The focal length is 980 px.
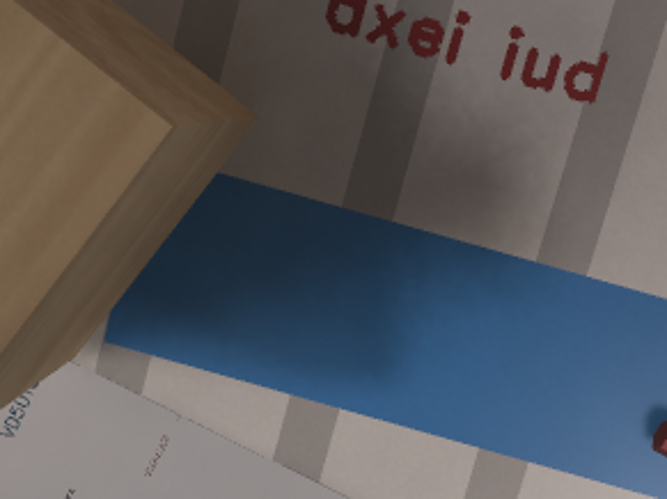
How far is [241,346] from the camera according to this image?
17.1 centimetres

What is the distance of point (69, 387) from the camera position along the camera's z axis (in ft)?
0.575

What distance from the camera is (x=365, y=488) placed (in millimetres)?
172

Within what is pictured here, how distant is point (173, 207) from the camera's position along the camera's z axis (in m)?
0.152

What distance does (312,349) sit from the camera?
17.0 centimetres

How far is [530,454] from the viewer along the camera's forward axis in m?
0.168
